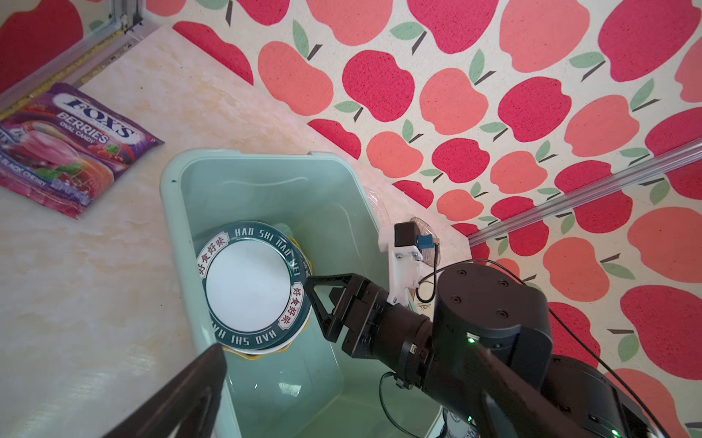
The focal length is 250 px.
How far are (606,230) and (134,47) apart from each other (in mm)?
1227

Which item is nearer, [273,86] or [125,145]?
[125,145]

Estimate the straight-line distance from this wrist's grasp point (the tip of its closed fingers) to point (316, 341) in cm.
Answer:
38.5

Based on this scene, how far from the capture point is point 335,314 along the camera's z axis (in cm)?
24.1

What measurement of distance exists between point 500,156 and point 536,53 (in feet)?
0.871

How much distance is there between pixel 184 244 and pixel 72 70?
44.3cm

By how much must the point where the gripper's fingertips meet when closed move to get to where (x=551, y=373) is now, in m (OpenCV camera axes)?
(0.159, 0.063, 0.093)

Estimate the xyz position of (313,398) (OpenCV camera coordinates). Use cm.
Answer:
(-5.2, 28.0, 39.8)

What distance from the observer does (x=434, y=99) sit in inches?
24.25

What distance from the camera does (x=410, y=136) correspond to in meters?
0.699

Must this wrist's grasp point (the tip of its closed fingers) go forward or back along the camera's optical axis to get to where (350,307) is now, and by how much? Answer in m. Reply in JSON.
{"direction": "forward", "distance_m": 0.149}

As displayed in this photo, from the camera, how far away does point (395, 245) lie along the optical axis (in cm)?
27.9

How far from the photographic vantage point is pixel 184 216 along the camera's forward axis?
0.215 meters

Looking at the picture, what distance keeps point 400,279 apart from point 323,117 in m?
0.519

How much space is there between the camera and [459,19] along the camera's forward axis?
0.490 meters

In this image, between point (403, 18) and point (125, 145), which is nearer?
point (125, 145)

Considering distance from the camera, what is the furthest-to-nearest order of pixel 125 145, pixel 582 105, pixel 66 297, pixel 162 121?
pixel 582 105
pixel 162 121
pixel 125 145
pixel 66 297

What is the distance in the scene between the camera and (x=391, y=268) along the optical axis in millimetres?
271

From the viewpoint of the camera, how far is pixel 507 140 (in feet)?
2.264

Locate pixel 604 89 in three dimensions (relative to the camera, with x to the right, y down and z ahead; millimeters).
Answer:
(604, -273, 570)

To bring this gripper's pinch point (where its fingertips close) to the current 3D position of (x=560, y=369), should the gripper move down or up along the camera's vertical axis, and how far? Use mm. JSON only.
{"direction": "down", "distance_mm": 60}

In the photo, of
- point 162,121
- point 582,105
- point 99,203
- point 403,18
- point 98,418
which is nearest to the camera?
point 98,418

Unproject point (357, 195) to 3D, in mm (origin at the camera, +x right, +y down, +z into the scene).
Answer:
(19, -28, 390)

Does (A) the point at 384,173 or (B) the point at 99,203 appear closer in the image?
(B) the point at 99,203

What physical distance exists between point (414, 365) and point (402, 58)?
56.6 centimetres

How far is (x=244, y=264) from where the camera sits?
1.285 feet

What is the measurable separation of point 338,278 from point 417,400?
20.3cm
